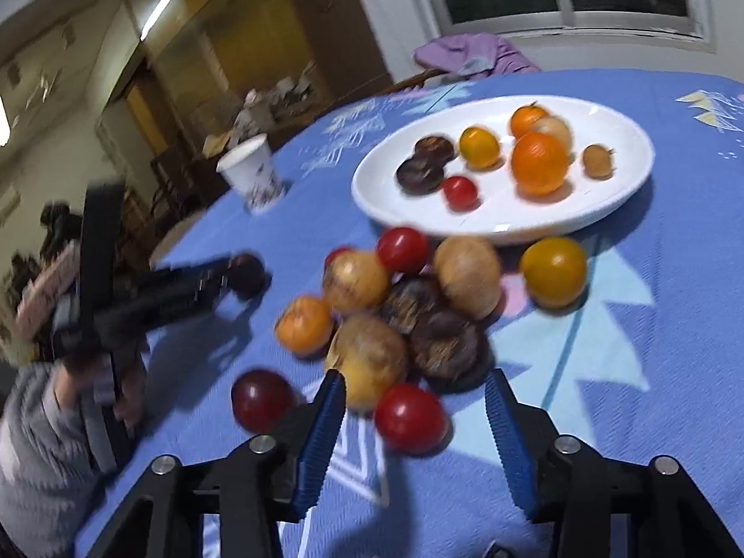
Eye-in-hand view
The white plate and the red cherry tomato located at (409, 418) differ in depth, and the closer of them is the red cherry tomato.
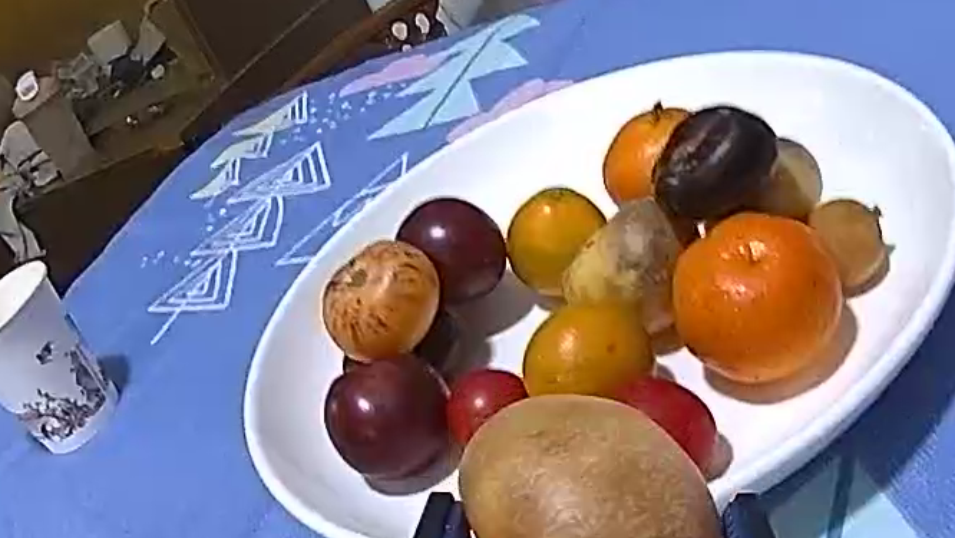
The orange located at (754, 284) and the brown fruit located at (595, 524) differ in depth, and the closer of them is the brown fruit.
